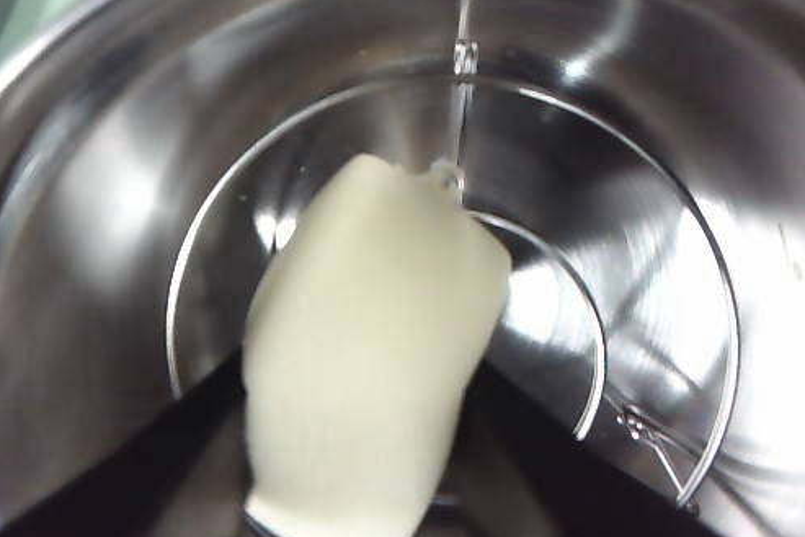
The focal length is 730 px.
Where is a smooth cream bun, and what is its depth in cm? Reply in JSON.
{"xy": [369, 371], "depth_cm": 9.2}
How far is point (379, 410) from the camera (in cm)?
9.2
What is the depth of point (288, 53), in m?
0.123
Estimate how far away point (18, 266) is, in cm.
11.1
